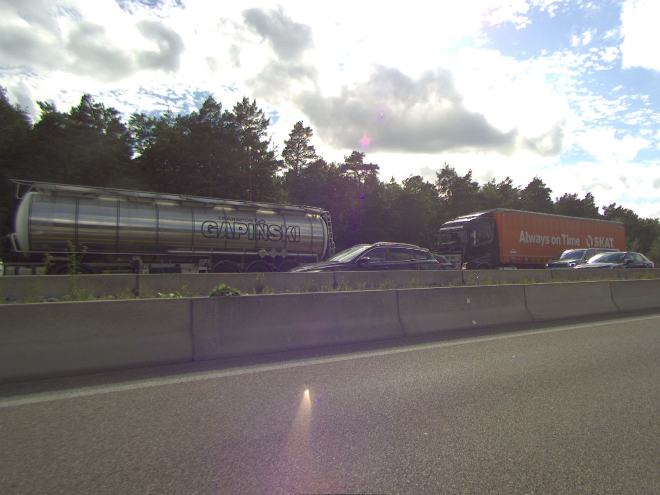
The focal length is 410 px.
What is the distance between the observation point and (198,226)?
615 inches

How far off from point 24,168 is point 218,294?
52.4 m

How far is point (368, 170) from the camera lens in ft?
186

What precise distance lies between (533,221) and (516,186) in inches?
2290

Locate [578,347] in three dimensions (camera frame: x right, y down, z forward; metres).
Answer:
(3.91, 1.50, 6.21)

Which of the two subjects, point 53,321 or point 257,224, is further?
point 257,224

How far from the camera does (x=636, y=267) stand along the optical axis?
13.7 m

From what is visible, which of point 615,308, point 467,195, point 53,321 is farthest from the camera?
point 467,195

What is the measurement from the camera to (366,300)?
6.97 m

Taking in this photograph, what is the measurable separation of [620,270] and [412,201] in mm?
47668

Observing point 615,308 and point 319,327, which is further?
point 615,308

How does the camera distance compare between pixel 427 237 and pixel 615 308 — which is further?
pixel 427 237

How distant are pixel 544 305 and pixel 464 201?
204ft

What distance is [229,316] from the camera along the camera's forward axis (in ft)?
19.3

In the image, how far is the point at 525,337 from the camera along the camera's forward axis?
6.93 metres

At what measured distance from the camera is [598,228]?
2809cm

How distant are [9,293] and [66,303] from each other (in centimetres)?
140

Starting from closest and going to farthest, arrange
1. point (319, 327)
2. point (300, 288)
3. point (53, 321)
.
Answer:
1. point (53, 321)
2. point (319, 327)
3. point (300, 288)

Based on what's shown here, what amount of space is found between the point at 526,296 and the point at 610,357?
3172 mm

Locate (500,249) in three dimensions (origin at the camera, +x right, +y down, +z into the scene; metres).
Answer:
(9.93, 0.11, 23.25)

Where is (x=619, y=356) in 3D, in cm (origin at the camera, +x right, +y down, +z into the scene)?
(422, 152, 573)

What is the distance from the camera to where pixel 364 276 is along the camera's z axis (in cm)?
844

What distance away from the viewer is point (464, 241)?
2212cm
